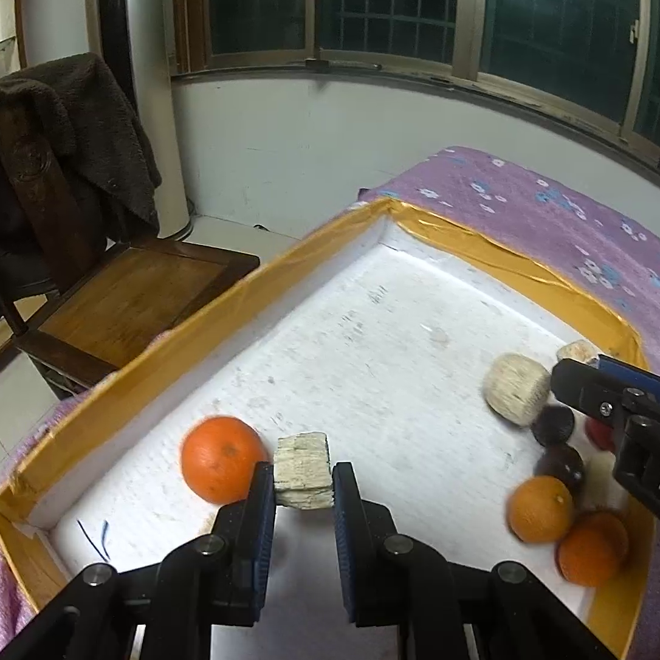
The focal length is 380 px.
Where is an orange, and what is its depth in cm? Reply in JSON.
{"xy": [220, 454], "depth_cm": 12.7}
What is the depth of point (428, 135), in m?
1.048
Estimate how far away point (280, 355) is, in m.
0.193
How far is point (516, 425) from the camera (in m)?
0.174
